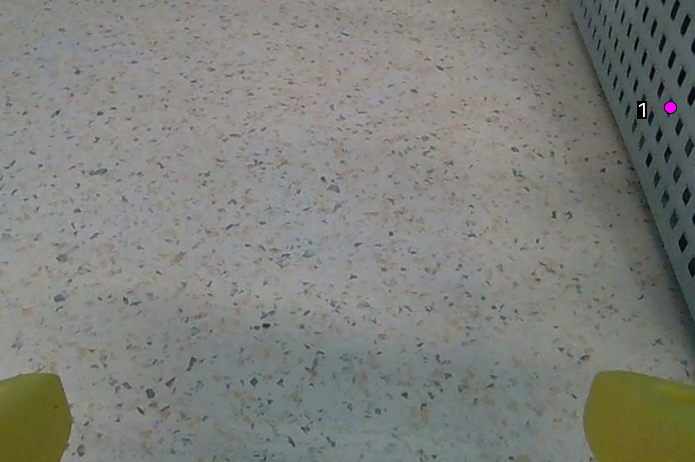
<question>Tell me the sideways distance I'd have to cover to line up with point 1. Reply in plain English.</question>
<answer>My estimate is 13.0 cm to the right.</answer>
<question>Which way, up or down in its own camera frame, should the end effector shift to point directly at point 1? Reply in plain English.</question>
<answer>Up.</answer>
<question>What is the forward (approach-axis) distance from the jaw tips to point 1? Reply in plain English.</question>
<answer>Estimated 12.3 cm.</answer>
